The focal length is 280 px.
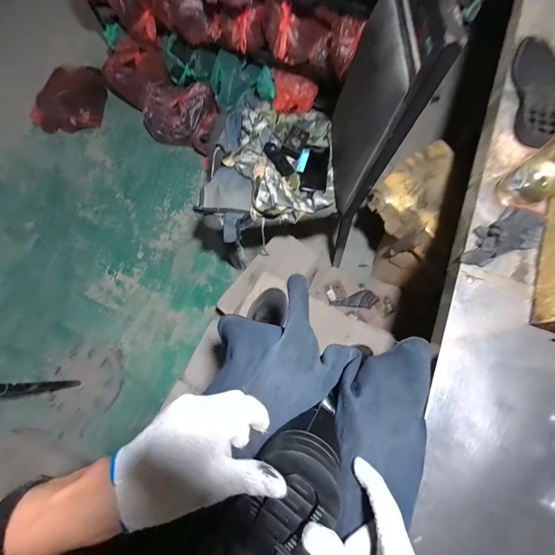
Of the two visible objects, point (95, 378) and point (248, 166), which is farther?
point (95, 378)

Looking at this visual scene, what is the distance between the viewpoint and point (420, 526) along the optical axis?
413mm

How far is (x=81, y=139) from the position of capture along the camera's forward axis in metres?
1.48

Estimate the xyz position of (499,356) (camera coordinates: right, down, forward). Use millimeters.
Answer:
(374, 133, 471)

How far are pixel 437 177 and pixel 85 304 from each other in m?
1.53

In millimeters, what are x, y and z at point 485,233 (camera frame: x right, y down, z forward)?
(383, -81, 514)

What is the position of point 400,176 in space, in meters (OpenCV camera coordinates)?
(0.391, -0.320, 0.887)

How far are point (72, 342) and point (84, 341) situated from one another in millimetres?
171

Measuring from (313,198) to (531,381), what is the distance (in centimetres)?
62.7

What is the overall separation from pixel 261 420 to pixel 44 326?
1413 millimetres

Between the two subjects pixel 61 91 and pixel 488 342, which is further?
pixel 61 91

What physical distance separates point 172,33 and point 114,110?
530mm

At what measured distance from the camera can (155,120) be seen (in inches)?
51.92

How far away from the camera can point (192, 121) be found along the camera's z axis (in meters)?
1.35

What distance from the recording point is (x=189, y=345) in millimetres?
1217

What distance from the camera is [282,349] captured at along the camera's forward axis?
0.34 m

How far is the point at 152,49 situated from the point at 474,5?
1404mm

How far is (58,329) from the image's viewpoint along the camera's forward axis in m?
1.28

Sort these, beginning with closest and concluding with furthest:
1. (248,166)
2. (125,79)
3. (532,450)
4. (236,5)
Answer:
(532,450) < (248,166) < (236,5) < (125,79)

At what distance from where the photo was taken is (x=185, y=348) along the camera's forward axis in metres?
1.21

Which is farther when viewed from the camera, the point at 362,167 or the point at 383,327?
the point at 383,327

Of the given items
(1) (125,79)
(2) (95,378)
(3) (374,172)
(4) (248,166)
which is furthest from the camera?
(1) (125,79)

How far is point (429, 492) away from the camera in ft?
1.40
